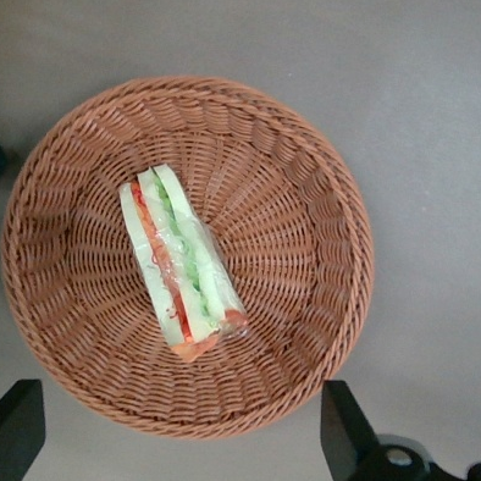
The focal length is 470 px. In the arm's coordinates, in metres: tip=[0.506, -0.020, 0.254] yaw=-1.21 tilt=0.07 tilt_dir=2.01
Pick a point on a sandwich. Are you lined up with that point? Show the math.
Sandwich: at (178, 261)
Where the gripper would land: (220, 270)
Gap right in the picture ≈ -0.028 m
Gap up in the picture ≈ 0.006 m
Picture right, in the arm's axes = (cos(yaw), sin(yaw)) = (cos(-1.21), sin(-1.21)) = (0.353, -0.936)
Picture up, in the arm's axes = (-sin(yaw), cos(yaw)) = (0.936, 0.353)
Move = gap right × picture right + gap up × picture up = -0.028 × (0.353, -0.936) + 0.006 × (0.936, 0.353) = (-0.004, 0.028) m
Target = tip + move = (0.506, -0.020) + (-0.004, 0.028) = (0.502, 0.008) m
Distance to move = √((-0.004)² + 0.028²) = 0.028 m
Lined up (within 0.02 m)? 0.028 ≥ 0.02, so no
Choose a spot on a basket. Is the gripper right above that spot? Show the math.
Basket: at (299, 181)
Where the gripper would land: (220, 270)
Gap right in the picture ≈ 0.060 m
Gap up in the picture ≈ 0.057 m
Picture right, in the arm's axes = (cos(yaw), sin(yaw)) = (cos(-1.21), sin(-1.21)) = (0.353, -0.936)
Picture up, in the arm's axes = (-sin(yaw), cos(yaw)) = (0.936, 0.353)
Move = gap right × picture right + gap up × picture up = 0.060 × (0.353, -0.936) + 0.057 × (0.936, 0.353) = (0.075, -0.036) m
Target = tip + move = (0.506, -0.020) + (0.075, -0.036) = (0.581, -0.056) m
Distance to move = √(0.075² + (-0.036)²) = 0.083 m
Lined up (within 0.02 m)? 0.083 ≥ 0.02, so no
